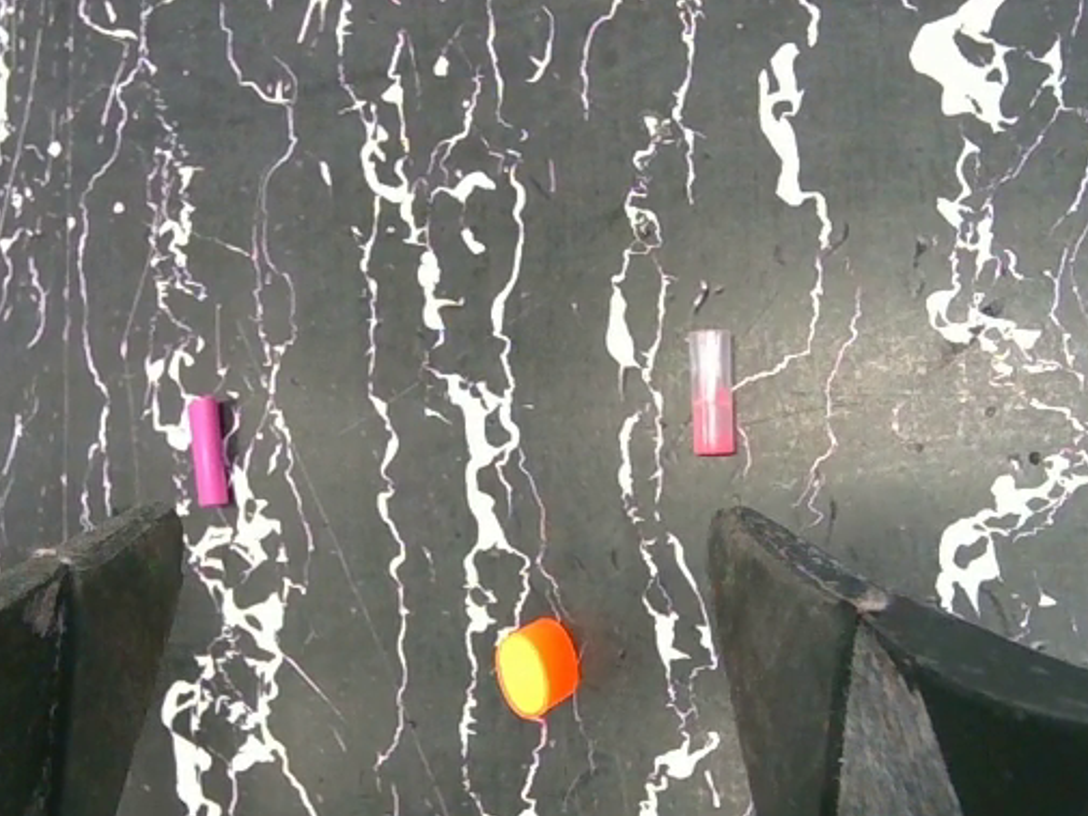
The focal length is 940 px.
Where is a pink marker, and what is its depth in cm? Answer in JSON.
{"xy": [203, 410], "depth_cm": 36.3}
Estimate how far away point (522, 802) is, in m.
0.32
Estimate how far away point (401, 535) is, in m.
0.34
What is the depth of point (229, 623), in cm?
36.3
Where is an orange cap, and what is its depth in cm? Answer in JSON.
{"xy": [535, 657], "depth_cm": 28.5}
